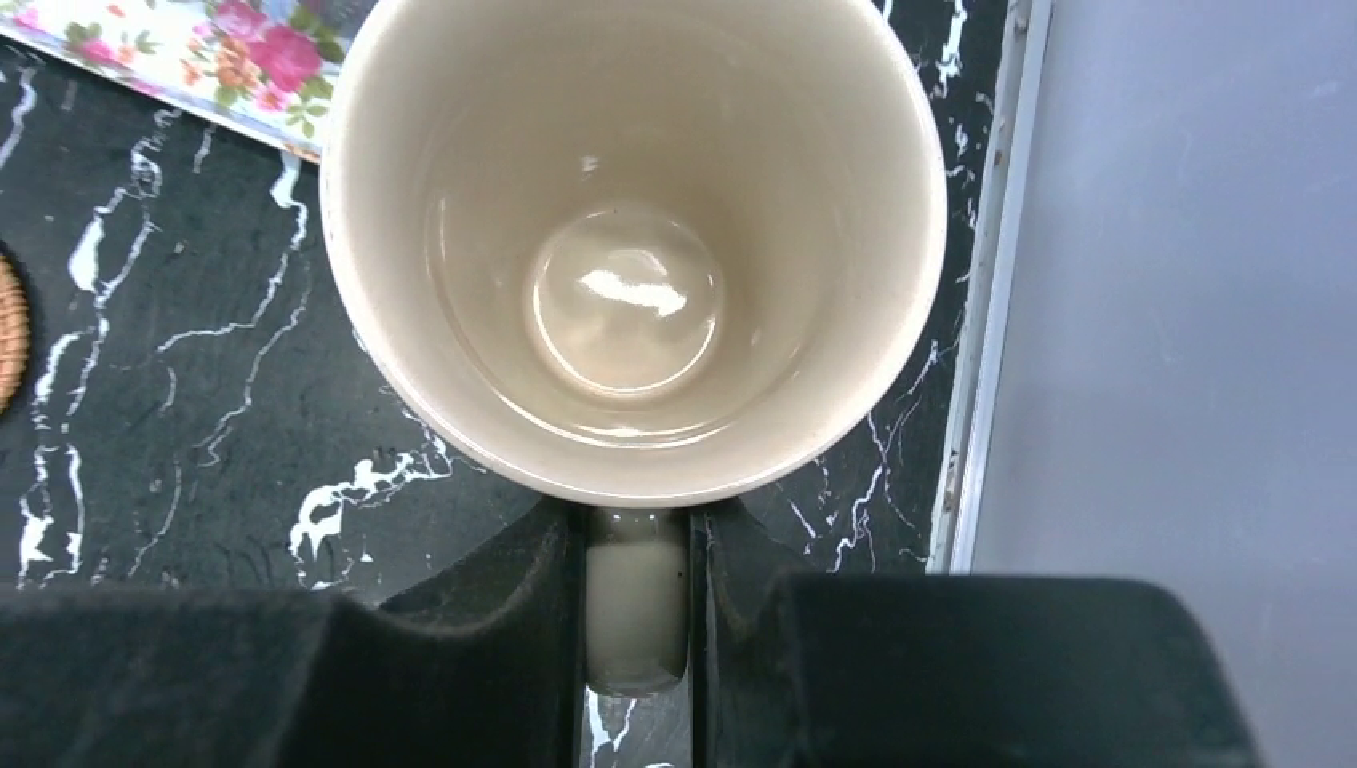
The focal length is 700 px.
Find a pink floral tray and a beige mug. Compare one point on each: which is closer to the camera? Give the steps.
Pink floral tray: at (237, 60), depth ≈ 26.1 cm
Beige mug: at (634, 191), depth ≈ 14.8 cm
Comparison: 14.8 < 26.1
Closer: beige mug
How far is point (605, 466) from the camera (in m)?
0.107
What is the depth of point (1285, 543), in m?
0.206
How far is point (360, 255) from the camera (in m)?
0.098
